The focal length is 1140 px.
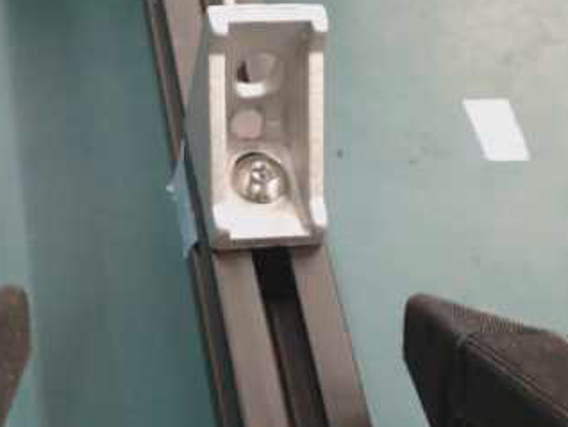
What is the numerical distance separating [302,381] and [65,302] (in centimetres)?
5.8

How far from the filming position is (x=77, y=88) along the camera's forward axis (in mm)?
242

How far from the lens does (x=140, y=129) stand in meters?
0.239

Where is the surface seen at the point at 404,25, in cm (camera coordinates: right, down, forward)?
(2.8, -4.4, 27.4)

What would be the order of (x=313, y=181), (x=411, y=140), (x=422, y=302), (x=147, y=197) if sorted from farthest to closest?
(x=411, y=140)
(x=147, y=197)
(x=313, y=181)
(x=422, y=302)

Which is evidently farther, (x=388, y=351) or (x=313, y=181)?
(x=388, y=351)

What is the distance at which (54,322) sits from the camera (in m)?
0.207

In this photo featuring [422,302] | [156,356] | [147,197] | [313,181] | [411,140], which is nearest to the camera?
[422,302]

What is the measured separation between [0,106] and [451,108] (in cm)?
10.0

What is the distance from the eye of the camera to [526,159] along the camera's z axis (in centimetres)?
25.5

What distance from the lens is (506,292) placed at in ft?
0.761

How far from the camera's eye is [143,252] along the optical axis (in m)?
0.220

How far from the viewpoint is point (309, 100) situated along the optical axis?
18.1cm

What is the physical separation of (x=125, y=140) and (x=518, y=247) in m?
0.084

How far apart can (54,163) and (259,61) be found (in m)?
0.061

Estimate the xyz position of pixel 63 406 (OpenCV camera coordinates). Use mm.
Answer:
(-39, 34, 197)

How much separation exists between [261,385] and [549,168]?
0.367ft

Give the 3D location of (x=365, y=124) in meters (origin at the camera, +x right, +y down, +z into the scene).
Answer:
(0.018, -0.020, 0.253)

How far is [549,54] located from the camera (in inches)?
10.92

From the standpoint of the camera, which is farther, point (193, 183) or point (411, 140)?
point (411, 140)

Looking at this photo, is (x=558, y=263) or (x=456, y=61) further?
(x=456, y=61)

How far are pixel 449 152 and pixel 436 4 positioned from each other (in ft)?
0.154

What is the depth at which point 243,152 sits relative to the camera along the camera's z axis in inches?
7.38
